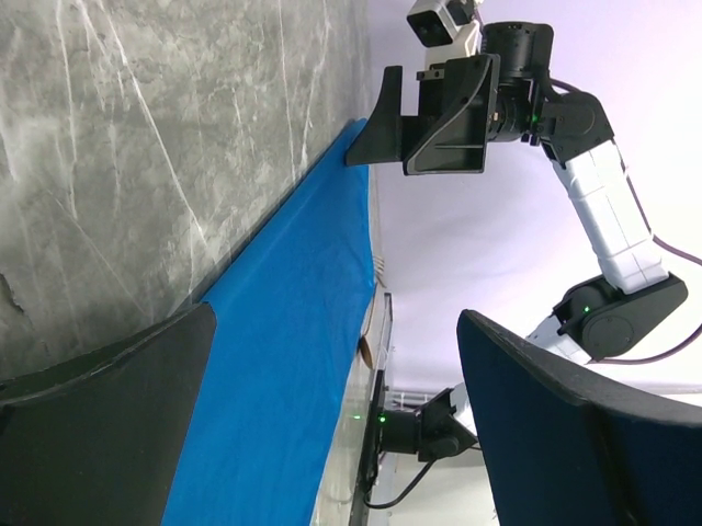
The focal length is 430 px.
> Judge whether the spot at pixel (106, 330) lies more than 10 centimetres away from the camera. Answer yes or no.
yes
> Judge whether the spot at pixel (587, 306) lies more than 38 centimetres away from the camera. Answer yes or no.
yes
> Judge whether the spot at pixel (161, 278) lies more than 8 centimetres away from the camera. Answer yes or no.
yes
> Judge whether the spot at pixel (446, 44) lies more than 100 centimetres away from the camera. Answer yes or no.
no
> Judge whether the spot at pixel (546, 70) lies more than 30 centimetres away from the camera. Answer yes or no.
yes
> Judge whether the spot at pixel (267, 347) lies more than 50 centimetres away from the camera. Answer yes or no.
no
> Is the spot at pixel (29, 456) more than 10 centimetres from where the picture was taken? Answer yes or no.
no
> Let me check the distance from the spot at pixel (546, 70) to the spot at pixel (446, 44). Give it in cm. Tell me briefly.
11.2 centimetres
